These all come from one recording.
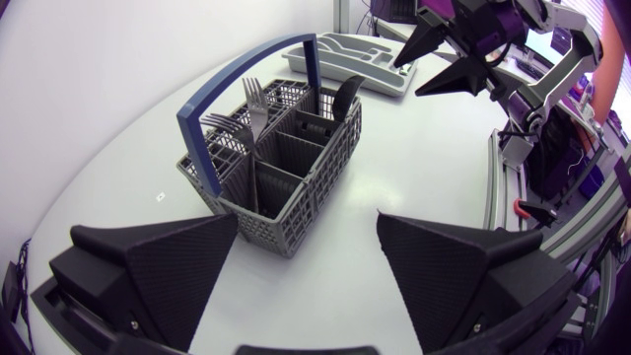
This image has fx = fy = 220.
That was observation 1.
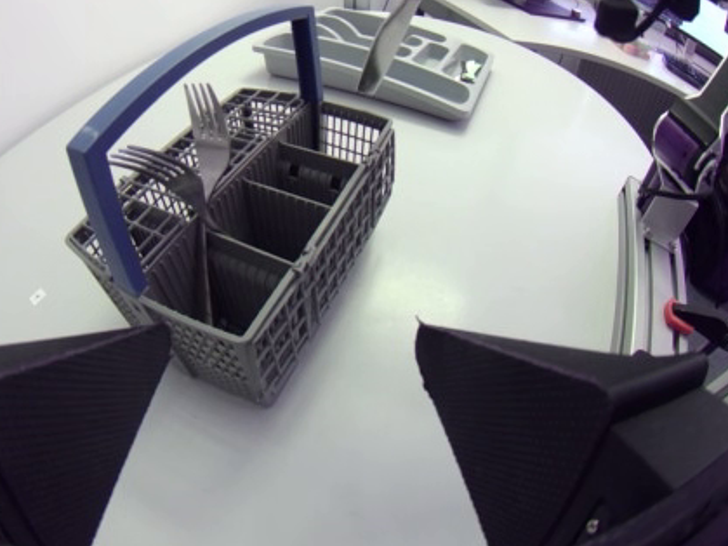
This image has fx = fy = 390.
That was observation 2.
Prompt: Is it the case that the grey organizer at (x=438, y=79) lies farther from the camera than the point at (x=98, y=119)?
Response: yep

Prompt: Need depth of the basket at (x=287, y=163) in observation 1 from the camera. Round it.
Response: 30 cm

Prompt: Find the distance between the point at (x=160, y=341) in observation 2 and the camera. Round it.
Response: 9 cm

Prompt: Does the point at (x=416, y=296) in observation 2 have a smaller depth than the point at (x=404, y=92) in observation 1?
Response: yep

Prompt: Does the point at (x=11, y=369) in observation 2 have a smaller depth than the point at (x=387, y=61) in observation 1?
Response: yep

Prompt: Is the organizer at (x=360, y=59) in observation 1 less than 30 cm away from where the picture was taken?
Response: nope

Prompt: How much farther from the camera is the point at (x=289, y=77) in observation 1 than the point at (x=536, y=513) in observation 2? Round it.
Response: 55 cm

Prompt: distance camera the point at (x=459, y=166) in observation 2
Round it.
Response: 46 cm

